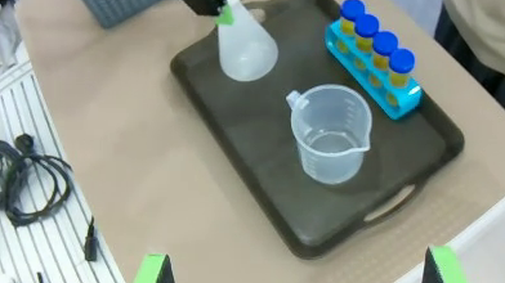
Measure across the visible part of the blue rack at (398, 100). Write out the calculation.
Actual size: about 17.7 cm
Opposite edges: (329, 26), (413, 109)
Size in the image = sqrt((413 - 329)^2 + (109 - 26)^2) = 118 px
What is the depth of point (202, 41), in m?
0.74
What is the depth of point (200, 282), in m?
0.59
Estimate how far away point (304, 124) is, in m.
0.61
